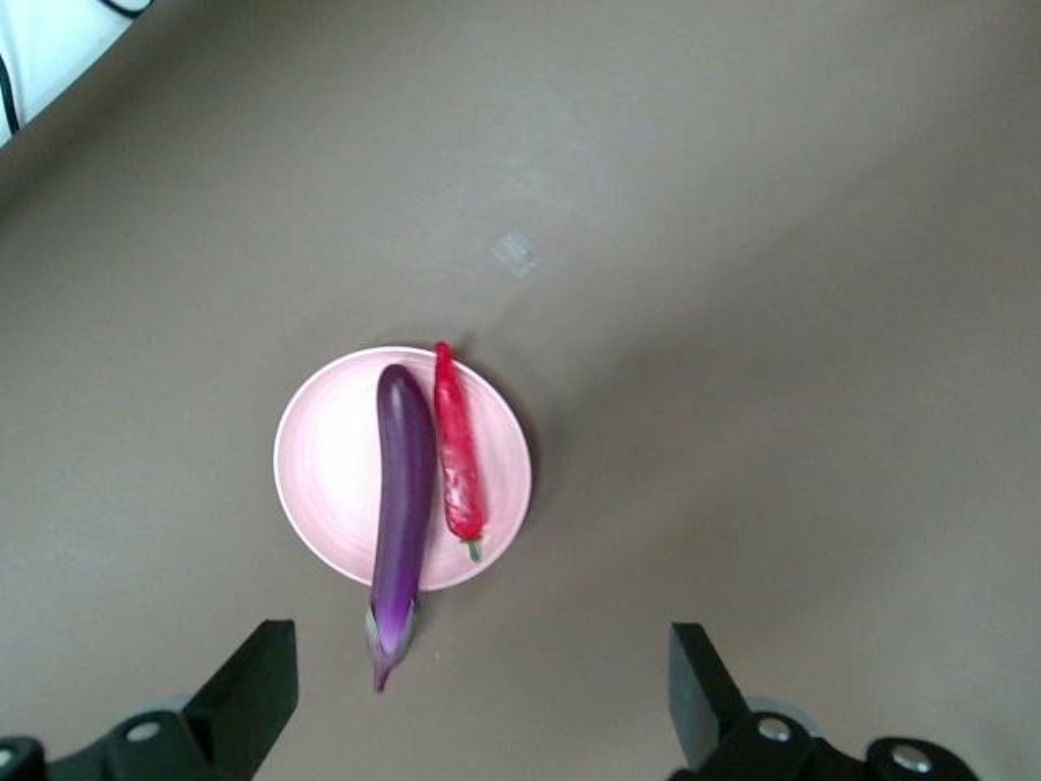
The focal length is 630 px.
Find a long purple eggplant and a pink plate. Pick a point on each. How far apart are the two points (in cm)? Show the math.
Long purple eggplant: pixel (402, 414), depth: about 45.2 cm
Pink plate: pixel (327, 443), depth: about 49.7 cm
Gap across the image: about 7.2 cm
Depth gap = 49.7 - 45.2 = 4.5 cm
Distance = sqrt(gap across the image^2 + depth gap^2) = sqrt(7.2^2 + 4.5^2) = 8.5 cm
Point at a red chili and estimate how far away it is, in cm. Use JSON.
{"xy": [464, 511], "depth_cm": 47.9}
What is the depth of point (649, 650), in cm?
53.0
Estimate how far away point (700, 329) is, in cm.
46.8
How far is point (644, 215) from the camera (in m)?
0.452
